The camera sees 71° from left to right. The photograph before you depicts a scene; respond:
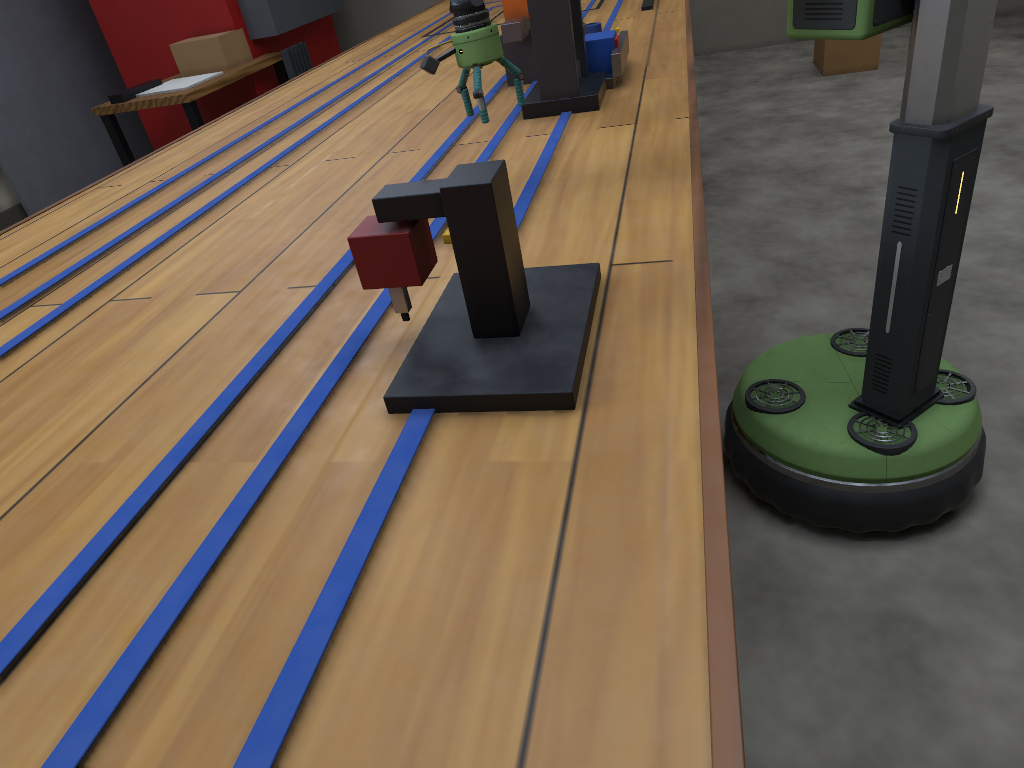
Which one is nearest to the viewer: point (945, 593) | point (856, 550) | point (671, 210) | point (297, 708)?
point (297, 708)

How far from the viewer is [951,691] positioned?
4.282 ft

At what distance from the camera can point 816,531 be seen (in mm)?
1663

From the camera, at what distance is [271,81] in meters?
5.392

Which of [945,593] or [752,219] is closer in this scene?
[945,593]

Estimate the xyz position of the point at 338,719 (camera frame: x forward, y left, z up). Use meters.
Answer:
(0.513, 0.125, -0.241)

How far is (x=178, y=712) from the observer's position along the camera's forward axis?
0.541m

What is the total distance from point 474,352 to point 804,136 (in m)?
3.779

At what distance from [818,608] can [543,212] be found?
0.996 meters

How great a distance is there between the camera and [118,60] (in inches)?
207.41

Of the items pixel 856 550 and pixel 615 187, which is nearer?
pixel 615 187

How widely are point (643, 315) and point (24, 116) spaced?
5.883 m

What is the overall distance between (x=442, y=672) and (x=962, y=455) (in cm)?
143.9

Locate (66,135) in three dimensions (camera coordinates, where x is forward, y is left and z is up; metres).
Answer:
(5.473, 3.417, 1.906)

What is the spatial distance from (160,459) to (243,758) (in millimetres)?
440

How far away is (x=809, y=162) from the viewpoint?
3.632 meters

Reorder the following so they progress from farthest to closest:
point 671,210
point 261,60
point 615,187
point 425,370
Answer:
point 261,60, point 615,187, point 671,210, point 425,370

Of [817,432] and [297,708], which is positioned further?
[817,432]

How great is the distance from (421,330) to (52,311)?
2.548 feet

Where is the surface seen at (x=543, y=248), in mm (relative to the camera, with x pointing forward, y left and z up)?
(1153, -51, 219)

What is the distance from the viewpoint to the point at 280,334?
1037mm

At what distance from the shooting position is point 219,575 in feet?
2.151

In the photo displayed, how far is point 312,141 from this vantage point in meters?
2.080
